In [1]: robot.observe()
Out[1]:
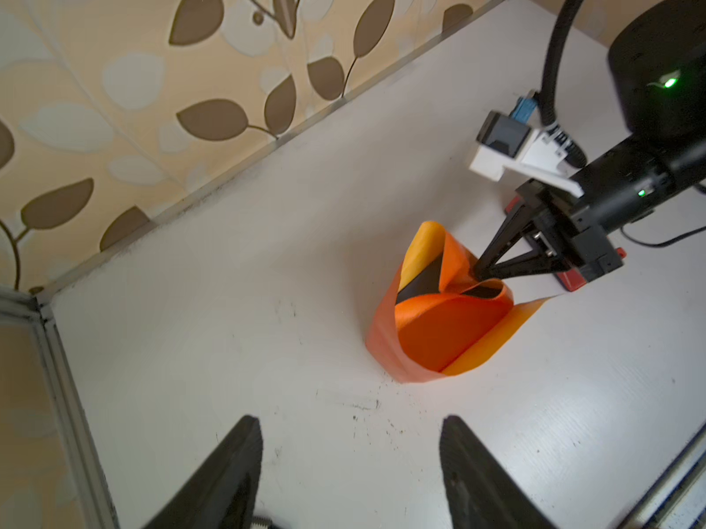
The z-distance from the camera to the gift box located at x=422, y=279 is eleven inches.
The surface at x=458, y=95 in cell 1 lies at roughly twenty-three inches from the camera.
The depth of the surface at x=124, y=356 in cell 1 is seventeen inches.
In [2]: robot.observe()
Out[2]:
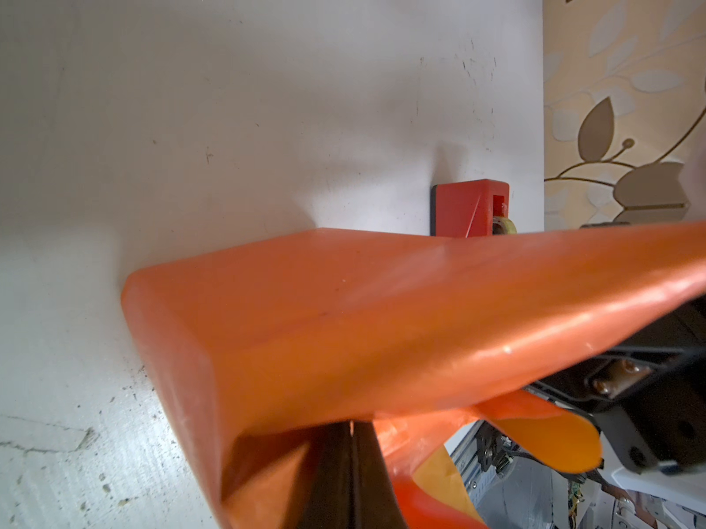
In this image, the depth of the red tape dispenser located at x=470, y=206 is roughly twelve inches.
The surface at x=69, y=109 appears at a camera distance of six inches.
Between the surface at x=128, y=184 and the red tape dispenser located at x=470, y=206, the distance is twelve inches.
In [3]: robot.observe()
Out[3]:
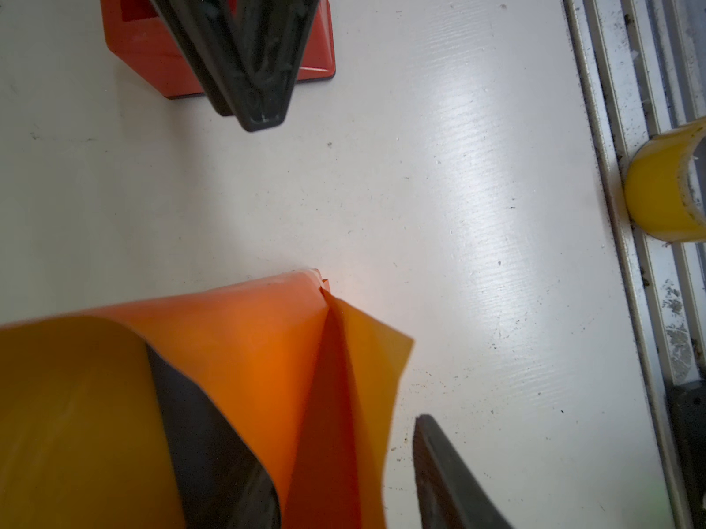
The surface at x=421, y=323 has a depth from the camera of ten inches.
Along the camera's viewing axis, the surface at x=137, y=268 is eleven inches out.
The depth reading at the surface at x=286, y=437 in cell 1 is fifteen inches.
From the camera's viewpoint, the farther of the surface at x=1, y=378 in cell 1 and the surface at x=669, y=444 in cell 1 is the surface at x=1, y=378 in cell 1.
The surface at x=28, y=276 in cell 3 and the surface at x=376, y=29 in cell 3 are fifteen inches apart.
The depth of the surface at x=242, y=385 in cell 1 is sixteen inches.
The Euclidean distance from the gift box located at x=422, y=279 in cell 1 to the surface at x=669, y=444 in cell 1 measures fifteen inches.
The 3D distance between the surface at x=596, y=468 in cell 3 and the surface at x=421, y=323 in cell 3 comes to eight inches.
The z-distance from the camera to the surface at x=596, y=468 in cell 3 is eleven inches.
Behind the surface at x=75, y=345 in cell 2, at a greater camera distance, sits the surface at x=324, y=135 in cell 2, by four inches.
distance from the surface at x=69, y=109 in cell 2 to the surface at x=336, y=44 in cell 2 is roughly seven inches
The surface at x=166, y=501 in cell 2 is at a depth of seven inches.
